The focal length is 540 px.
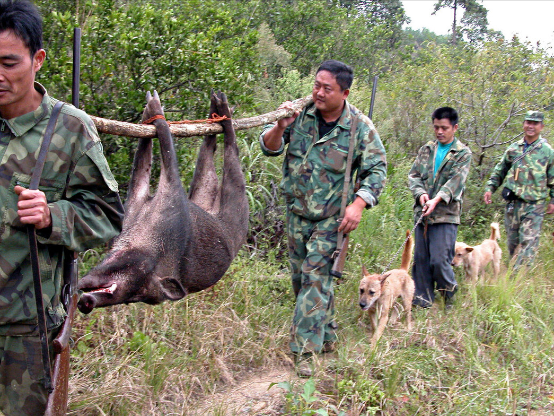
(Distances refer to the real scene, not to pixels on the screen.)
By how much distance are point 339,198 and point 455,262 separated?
2.66 metres

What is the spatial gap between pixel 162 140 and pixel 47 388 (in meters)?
2.22

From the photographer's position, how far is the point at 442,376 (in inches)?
184

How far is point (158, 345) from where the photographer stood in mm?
4510

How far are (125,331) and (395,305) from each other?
291cm

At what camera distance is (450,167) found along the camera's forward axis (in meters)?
6.36

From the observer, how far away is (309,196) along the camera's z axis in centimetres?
481

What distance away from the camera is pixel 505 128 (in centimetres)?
991

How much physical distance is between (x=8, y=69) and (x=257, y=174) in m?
5.23

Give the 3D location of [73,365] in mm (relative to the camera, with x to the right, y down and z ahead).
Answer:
(-1536, 1189, 4062)

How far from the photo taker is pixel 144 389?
392cm

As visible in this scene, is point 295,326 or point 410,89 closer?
point 295,326

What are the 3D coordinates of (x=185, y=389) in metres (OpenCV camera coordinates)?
(-0.71, 1.41, 4.18)

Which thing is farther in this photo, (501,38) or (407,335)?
(501,38)

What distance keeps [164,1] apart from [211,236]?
5.83m

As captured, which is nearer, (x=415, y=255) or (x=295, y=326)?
(x=295, y=326)

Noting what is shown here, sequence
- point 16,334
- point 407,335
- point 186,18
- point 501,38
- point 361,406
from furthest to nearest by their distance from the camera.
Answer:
point 501,38
point 186,18
point 407,335
point 361,406
point 16,334

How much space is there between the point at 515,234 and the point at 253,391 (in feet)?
16.4

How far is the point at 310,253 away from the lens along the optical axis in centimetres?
476

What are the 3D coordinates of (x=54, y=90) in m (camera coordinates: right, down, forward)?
(-2.15, -1.13, 5.19)

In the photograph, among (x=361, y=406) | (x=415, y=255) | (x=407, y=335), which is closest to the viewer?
(x=361, y=406)

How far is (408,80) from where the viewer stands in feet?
37.7

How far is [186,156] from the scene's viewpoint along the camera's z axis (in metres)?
5.80
